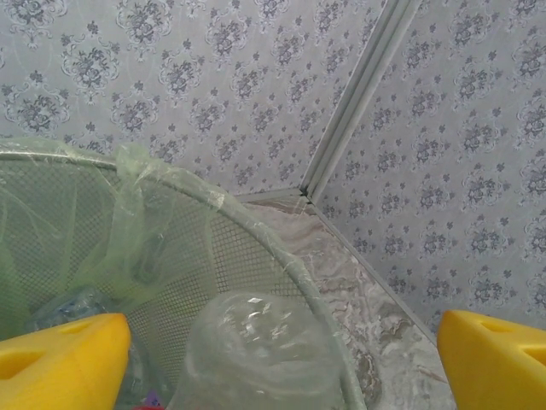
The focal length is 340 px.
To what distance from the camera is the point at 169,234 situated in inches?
8.39

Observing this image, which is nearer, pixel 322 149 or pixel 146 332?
pixel 146 332

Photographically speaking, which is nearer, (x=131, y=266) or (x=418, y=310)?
(x=131, y=266)

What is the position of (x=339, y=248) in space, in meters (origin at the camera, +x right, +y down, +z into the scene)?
(0.126, 0.087, 0.674)

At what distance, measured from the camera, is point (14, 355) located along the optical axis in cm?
7.0

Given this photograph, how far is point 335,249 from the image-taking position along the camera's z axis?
0.67 metres

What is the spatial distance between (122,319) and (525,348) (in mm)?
96

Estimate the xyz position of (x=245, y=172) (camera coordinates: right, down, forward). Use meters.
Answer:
(-0.066, -0.069, 0.690)

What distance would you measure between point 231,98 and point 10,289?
0.42m

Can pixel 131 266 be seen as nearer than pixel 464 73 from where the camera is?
Yes

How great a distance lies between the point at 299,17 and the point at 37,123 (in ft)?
1.32

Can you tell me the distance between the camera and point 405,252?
2.209 feet

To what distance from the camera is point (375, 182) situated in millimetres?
707

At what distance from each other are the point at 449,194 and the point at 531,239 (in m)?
0.14

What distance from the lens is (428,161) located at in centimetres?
61.1

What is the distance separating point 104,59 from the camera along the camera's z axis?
411mm

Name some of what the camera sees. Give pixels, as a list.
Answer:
- bottle (252, 351)

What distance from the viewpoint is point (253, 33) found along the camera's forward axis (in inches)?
19.62
